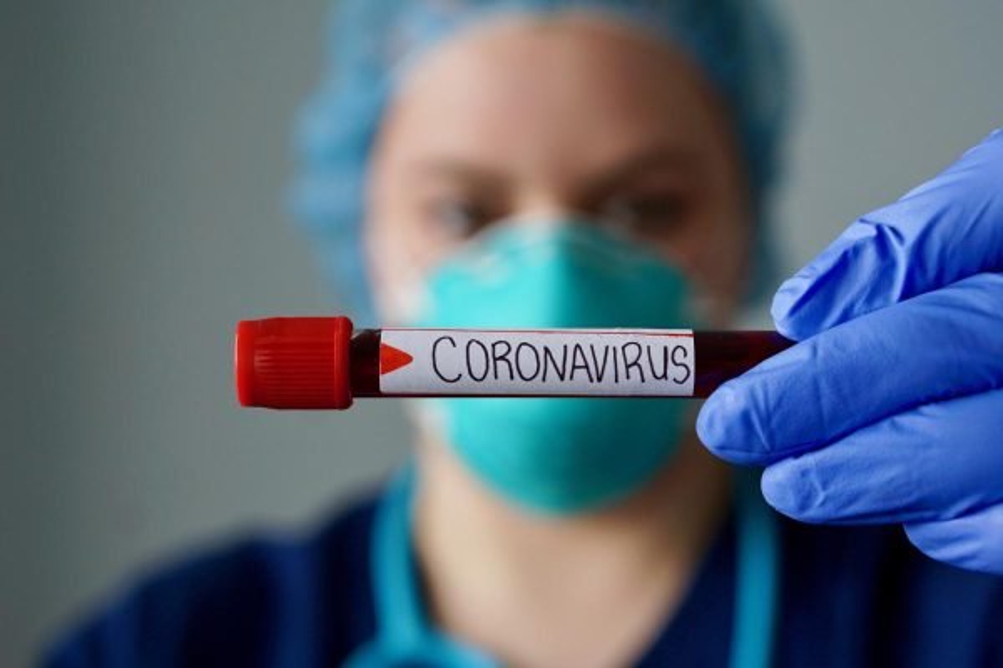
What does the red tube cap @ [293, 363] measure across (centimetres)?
1.6 centimetres.
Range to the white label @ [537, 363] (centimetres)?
30.1 centimetres.
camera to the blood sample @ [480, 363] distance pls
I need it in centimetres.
30.1 centimetres.
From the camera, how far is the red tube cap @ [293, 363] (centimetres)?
30.3 centimetres.
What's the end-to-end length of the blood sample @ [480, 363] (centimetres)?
10.0 centimetres.
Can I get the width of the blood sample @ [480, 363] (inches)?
0.4 inches.
